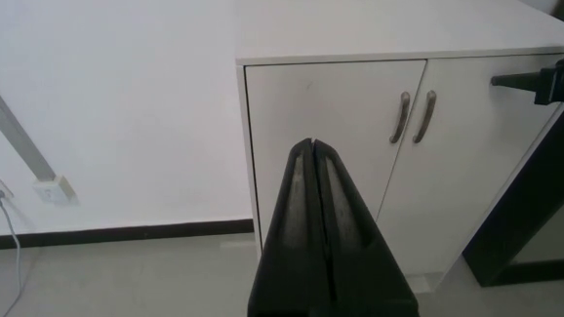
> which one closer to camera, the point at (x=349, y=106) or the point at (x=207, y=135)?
the point at (x=349, y=106)
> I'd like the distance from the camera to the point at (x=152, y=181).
90.7cm
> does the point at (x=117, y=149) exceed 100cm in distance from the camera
nope
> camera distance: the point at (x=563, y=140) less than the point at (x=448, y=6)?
nope
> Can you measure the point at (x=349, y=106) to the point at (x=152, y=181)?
66.2cm
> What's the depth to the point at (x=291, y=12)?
52.0cm
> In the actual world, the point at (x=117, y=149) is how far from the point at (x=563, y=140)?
102.7cm
